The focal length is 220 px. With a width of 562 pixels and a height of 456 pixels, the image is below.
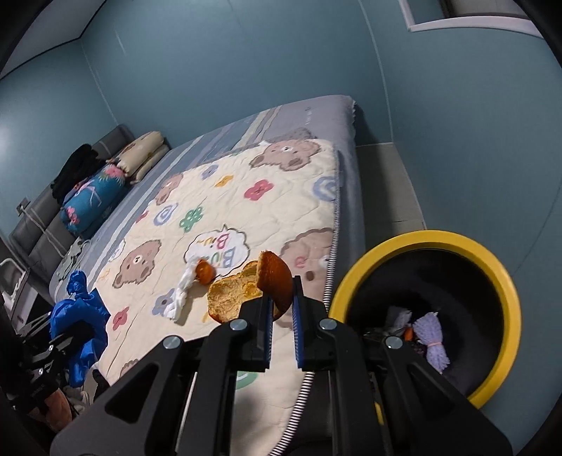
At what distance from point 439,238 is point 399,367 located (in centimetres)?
28.6

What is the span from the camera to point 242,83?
54.81 inches

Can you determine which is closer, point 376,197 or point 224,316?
point 224,316

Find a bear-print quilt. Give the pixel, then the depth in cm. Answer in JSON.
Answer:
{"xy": [217, 224], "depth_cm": 53.7}

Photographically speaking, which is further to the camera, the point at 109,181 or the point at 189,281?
the point at 109,181

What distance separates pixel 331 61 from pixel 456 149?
1189 mm

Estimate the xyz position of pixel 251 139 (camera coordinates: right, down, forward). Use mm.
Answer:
(-164, -465, 1070)

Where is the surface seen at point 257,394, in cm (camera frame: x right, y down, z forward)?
(-3.2, 21.4, 21.5)

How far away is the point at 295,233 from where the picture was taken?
15.97 inches

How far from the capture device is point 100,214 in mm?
1217

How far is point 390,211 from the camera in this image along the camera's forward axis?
1038 mm

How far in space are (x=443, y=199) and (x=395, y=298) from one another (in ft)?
1.675

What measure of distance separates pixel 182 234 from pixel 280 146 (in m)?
0.426

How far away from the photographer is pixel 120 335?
0.369 meters

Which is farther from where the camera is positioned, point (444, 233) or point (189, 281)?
point (189, 281)

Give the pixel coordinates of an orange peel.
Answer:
(252,290)

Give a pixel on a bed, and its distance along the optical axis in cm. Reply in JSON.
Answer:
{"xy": [351, 182], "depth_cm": 57.7}

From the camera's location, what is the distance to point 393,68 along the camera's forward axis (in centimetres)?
81.3

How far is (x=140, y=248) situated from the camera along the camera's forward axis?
2.070ft

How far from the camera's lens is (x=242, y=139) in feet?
3.760
